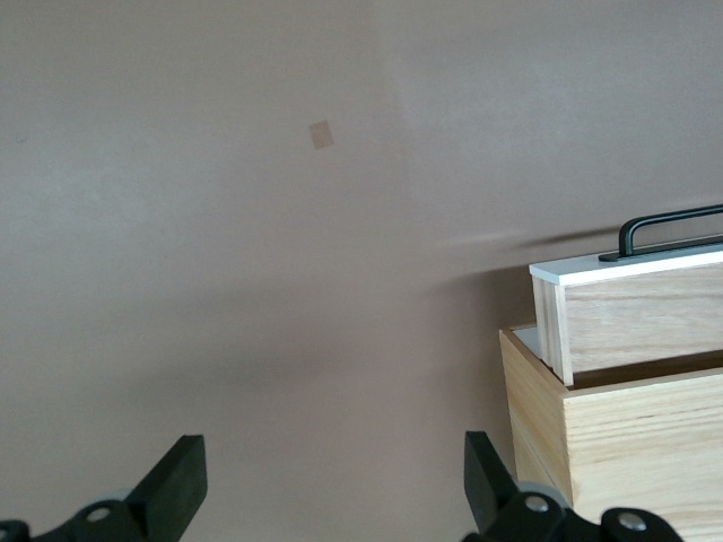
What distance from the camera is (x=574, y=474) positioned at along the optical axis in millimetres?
373

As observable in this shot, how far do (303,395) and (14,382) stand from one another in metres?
0.403

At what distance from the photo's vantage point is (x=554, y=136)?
0.525 meters

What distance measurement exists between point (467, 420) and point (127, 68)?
0.622 metres

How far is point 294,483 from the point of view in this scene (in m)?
0.617

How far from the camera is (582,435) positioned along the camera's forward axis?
14.50 inches

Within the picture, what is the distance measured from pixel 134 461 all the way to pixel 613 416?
61.1 centimetres

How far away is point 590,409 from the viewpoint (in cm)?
36.4

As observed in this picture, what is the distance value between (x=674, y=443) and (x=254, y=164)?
0.517m

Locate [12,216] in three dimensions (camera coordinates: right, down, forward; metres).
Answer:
(-0.455, -0.077, 0.561)

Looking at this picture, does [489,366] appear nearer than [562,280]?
No

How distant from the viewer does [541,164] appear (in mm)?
531

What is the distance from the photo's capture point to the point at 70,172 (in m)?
0.549

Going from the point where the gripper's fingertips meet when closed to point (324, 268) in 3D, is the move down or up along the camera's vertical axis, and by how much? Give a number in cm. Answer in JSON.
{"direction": "up", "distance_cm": 7.2}

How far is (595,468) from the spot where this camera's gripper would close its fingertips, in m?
0.312

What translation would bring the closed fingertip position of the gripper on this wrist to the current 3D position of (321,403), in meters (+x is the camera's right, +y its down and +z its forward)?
(-0.049, 0.111, 0.430)

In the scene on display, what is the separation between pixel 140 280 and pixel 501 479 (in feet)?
1.851

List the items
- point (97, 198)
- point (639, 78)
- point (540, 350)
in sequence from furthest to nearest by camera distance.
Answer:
1. point (97, 198)
2. point (639, 78)
3. point (540, 350)

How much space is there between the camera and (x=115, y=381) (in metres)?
0.597

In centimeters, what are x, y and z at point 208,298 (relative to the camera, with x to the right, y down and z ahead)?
(-20.5, 3.0, 57.3)

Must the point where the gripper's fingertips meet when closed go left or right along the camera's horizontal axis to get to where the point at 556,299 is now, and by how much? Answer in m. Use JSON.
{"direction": "right", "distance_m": 0.175}

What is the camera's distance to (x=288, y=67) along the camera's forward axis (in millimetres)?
520

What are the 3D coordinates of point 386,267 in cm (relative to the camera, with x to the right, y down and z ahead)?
(2.8, -1.1, 55.9)

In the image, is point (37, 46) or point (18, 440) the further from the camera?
point (18, 440)

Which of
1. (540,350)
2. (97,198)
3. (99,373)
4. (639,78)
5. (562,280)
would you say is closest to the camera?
(562,280)

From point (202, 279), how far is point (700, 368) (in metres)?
0.550

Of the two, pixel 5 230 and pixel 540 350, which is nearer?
pixel 540 350
